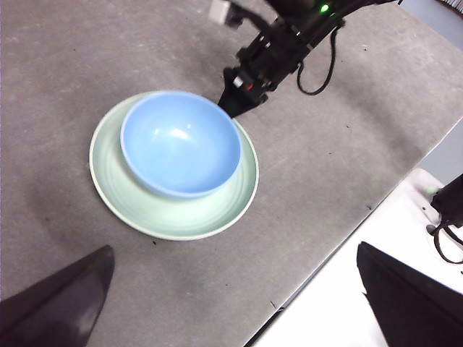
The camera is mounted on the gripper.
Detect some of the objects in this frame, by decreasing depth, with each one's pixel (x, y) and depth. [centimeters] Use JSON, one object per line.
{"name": "blue bowl", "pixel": [176, 144], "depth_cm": 44.0}
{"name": "light green plate", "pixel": [149, 213], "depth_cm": 39.4}

